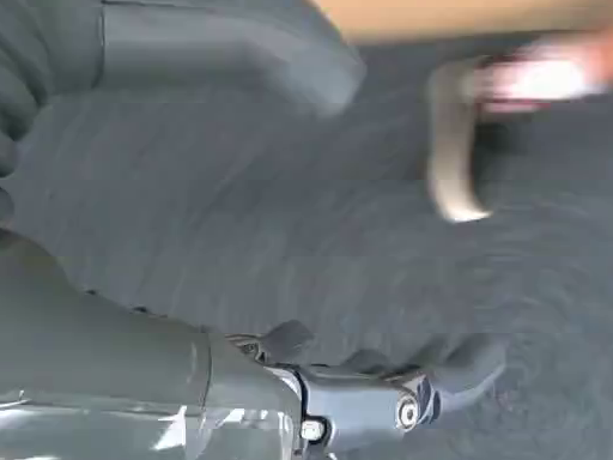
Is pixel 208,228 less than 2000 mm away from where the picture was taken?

Yes

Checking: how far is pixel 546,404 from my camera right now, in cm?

100.2 cm

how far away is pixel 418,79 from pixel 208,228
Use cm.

46.7 cm

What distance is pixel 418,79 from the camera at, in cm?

94.9 cm

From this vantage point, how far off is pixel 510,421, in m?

0.991 m

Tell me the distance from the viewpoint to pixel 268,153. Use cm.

89.1 cm

